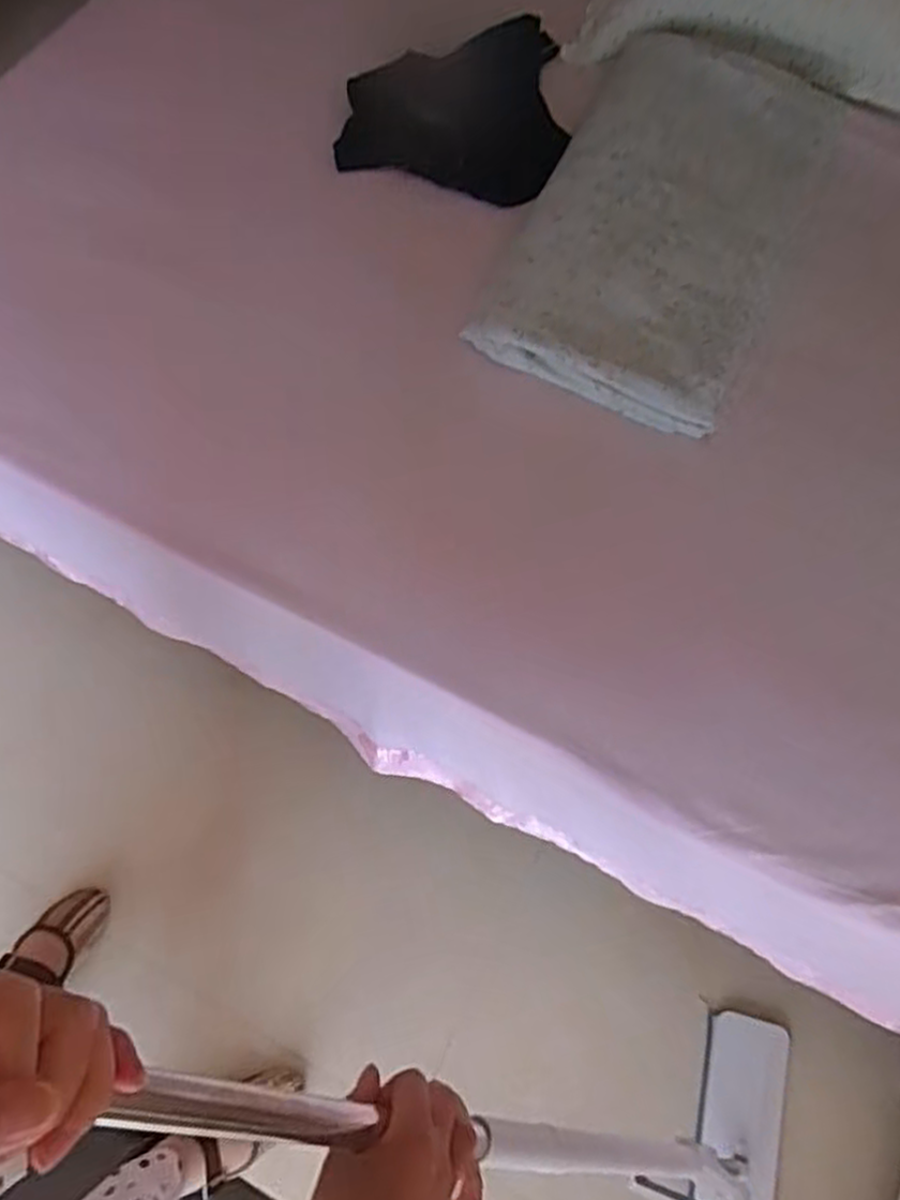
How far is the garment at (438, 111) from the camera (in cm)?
107.3
